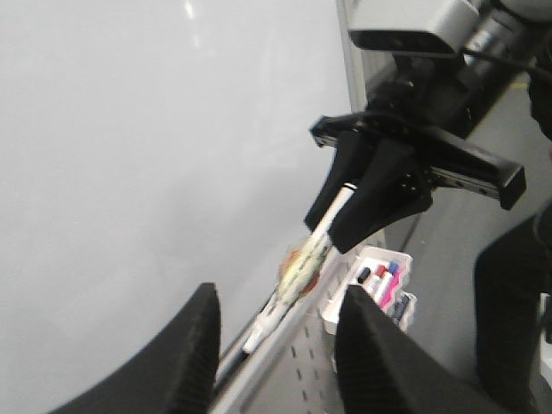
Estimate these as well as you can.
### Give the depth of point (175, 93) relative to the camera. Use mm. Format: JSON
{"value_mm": 382}

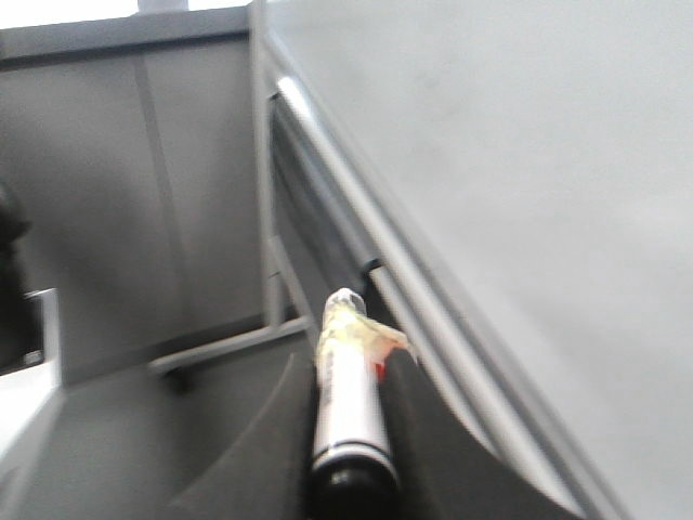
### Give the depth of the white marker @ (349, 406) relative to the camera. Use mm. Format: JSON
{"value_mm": 92}

